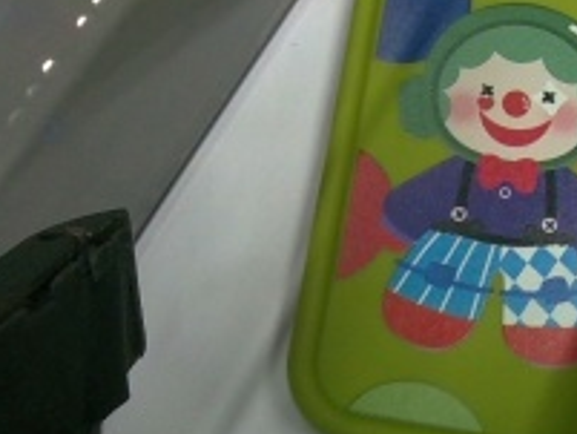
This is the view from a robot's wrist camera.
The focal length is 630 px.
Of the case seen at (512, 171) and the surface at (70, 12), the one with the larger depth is the surface at (70, 12).
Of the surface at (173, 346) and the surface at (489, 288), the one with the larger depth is the surface at (173, 346).
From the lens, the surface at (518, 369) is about 11.3 cm away.
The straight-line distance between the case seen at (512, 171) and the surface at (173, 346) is 8.2 cm.
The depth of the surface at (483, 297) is 11.8 cm.
